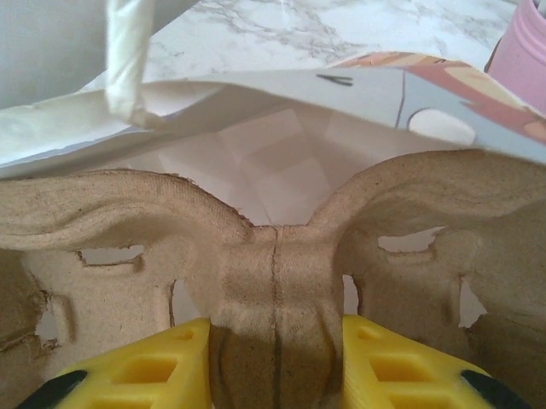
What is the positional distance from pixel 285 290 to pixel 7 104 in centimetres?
59.9

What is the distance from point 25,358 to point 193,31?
52.8cm

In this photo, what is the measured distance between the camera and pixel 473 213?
0.090 m

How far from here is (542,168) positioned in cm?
8.5

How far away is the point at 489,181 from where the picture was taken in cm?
8.6

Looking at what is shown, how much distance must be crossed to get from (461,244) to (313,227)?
5.3 centimetres

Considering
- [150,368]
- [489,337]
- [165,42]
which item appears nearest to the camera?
[150,368]

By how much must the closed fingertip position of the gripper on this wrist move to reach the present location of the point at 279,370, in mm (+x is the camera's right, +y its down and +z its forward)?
(1, 4, -12)

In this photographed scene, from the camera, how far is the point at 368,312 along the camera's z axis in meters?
0.100

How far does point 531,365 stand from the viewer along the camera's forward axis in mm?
104

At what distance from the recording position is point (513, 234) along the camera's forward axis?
99mm

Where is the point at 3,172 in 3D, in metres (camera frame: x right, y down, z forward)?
(-0.065, -0.008, 0.081)

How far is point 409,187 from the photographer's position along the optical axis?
85mm

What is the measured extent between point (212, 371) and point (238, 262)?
0.027m

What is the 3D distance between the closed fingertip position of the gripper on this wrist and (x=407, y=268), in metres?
0.045

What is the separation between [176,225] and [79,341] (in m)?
0.056

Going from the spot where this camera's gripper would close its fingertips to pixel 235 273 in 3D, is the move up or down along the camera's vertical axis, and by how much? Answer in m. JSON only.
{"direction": "up", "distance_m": 0.019}

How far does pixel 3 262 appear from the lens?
0.101 m

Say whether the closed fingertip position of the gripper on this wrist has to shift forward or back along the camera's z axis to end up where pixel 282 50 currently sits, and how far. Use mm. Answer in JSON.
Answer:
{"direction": "forward", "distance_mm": 380}

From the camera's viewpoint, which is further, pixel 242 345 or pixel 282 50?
pixel 282 50

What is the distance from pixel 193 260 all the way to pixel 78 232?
0.032 metres

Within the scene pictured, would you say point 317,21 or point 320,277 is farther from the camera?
point 317,21

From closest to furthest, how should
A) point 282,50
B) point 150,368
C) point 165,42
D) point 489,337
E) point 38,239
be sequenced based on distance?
1. point 150,368
2. point 38,239
3. point 489,337
4. point 282,50
5. point 165,42

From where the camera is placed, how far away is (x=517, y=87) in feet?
0.849

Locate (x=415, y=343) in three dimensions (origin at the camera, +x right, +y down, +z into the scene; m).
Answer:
(0.031, 0.030, 0.074)

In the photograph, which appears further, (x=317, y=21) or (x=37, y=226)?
(x=317, y=21)

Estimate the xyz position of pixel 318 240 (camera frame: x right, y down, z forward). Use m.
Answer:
(0.012, 0.009, 0.086)
